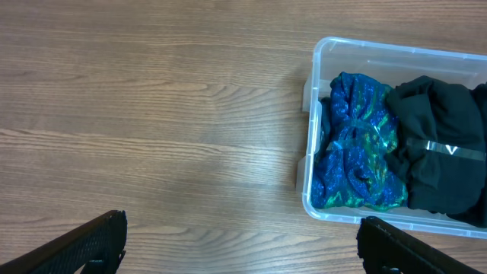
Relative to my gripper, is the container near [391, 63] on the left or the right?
Right, judging by the image.
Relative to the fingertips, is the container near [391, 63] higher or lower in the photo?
The container near [391, 63] is higher in the photo.
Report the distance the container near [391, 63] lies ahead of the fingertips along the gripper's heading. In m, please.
The container near [391, 63]: 0.363 m.
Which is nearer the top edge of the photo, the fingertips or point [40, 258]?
The fingertips are nearer the top of the photo than point [40, 258].
